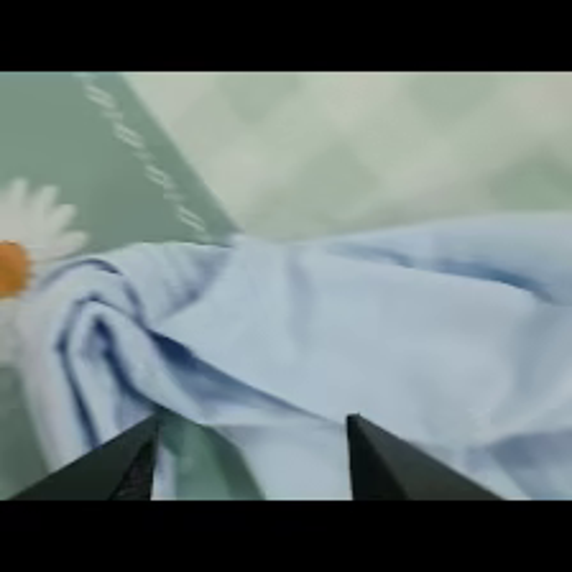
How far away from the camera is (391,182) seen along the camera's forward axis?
13.18 inches

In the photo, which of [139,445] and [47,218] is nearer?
[139,445]

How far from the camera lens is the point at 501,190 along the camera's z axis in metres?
0.322

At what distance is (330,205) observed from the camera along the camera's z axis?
343mm

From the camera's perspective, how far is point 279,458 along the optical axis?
347 millimetres

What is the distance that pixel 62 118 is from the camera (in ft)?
1.246

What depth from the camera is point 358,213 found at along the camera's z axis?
1.116 feet

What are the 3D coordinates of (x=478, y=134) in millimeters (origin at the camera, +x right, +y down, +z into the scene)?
(127, -101, 323)

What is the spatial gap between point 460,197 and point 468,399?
0.113 metres

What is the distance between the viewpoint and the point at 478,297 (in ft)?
1.068

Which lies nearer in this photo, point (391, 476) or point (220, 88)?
point (391, 476)

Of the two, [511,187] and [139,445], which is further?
[511,187]

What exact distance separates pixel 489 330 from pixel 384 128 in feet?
0.422

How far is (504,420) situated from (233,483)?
16.0 centimetres

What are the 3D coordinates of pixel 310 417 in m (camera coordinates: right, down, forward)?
(0.036, 0.059, 0.343)

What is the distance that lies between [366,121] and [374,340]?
0.126 m

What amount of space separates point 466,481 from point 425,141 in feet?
0.780

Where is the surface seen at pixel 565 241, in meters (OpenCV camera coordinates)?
(0.168, -0.041, 0.311)

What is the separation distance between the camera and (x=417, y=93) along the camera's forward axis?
32.9 cm

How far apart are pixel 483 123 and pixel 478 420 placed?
16.4 cm

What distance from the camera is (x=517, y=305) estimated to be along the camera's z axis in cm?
32.4
